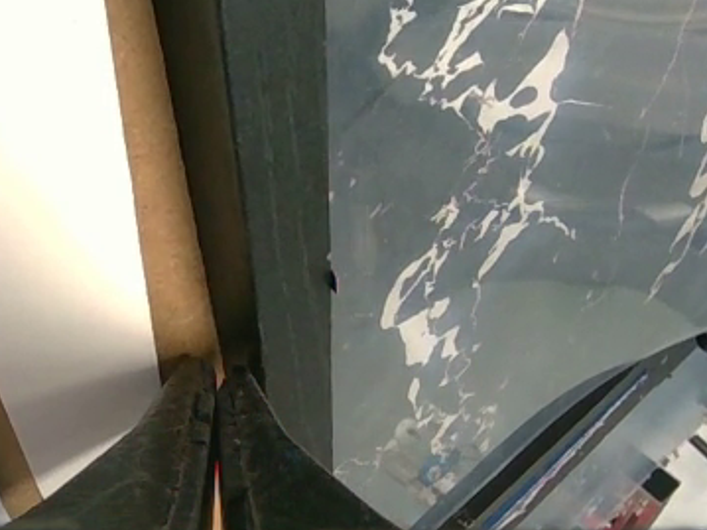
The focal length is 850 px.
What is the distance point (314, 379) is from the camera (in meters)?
0.153

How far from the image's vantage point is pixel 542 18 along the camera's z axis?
17.0 centimetres

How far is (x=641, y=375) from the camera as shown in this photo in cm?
48.0

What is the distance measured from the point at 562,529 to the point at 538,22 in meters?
0.571

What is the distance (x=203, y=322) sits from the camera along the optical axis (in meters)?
0.134

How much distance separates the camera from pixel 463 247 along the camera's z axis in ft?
0.680

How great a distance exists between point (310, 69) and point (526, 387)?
0.802 ft

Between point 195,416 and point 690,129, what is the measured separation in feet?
0.716

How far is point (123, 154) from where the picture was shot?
10.0cm

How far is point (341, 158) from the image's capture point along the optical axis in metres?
0.147

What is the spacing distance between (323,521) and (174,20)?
54 mm

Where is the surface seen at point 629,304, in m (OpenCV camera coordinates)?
(0.109, 0.016, 0.363)

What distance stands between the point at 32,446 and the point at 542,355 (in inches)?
8.88

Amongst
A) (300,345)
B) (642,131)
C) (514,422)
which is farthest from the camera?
(514,422)

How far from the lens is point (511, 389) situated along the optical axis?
0.314 m

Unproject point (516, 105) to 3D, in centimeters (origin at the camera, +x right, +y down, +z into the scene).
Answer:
(3.3, -3.3, 18.3)

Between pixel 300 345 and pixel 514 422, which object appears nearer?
pixel 300 345

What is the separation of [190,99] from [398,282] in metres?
0.101

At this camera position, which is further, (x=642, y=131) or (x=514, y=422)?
(x=514, y=422)

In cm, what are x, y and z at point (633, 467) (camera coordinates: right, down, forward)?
(22.8, 16.8, 74.3)

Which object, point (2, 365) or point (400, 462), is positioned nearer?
point (2, 365)

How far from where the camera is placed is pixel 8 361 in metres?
0.107

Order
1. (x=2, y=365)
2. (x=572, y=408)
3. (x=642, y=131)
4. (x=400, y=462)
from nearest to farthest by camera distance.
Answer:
(x=2, y=365) < (x=642, y=131) < (x=400, y=462) < (x=572, y=408)
